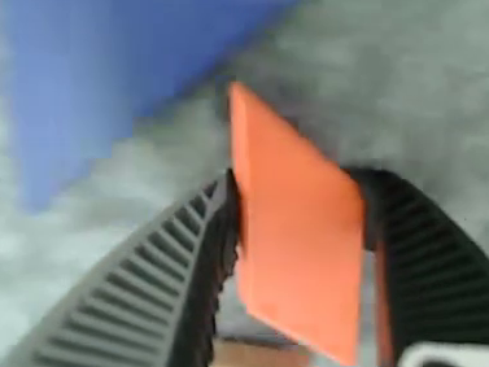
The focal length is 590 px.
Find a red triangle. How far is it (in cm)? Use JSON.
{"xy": [302, 208], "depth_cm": 11.0}
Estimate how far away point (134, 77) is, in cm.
9.7
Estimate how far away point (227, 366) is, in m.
0.128
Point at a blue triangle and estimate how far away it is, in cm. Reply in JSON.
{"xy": [107, 46], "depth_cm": 9.4}
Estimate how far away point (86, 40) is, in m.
0.094
